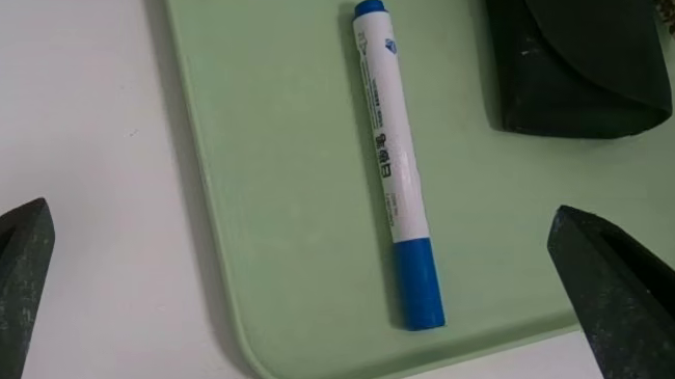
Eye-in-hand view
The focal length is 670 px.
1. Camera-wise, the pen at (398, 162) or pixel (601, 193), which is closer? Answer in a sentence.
Comparing the pen at (398, 162) and pixel (601, 193), the smaller distance from the camera belongs to the pen at (398, 162).
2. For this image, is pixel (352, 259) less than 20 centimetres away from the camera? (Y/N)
N
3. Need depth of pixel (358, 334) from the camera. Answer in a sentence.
Measured from the camera, pixel (358, 334) is 28.3 centimetres away.
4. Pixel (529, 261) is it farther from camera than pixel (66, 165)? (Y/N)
Y
